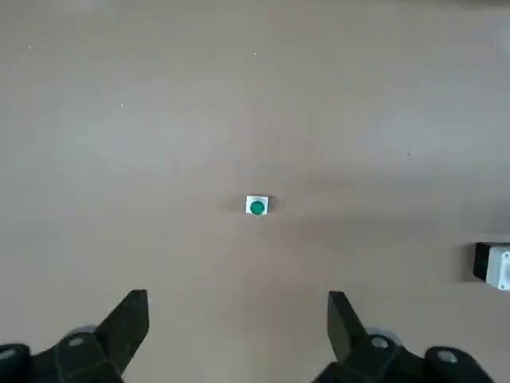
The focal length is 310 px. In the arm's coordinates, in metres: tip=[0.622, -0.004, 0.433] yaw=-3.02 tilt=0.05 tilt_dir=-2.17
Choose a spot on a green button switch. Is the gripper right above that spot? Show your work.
Green button switch: pixel (257, 207)
Going straight down, the gripper lands at: (248, 205)
Gap right in the image ≈ 0.015 m
Gap up in the image ≈ -0.003 m
Image right, in the arm's axes = (cos(yaw), sin(yaw)) = (cos(-3.02), sin(-3.02)) = (-0.993, -0.121)
Image up, in the arm's axes = (-sin(yaw), cos(yaw)) = (0.121, -0.993)
Move = gap right * image right + gap up * image up = 0.015 * (-0.993, -0.121) + (-0.003) * (0.121, -0.993) = (-0.015, 0.001) m
Goal = tip + move = (0.622, -0.004) + (-0.015, 0.001) = (0.607, -0.003) m
Length of the move = sqrt((-0.015)^2 + 0.001^2) = 0.015 m
Lined up (within 0.02 m)? 0.015 < 0.02, so yes
